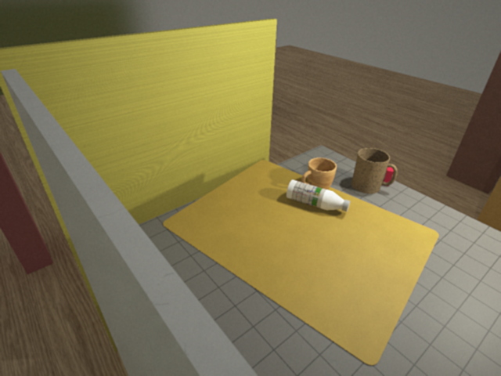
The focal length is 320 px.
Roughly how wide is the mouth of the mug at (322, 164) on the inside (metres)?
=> 0.074 m
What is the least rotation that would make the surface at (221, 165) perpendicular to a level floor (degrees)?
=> 0°
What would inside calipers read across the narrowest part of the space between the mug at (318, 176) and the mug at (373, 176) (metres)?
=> 0.057 m
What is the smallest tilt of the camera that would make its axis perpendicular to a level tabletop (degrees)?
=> 55°
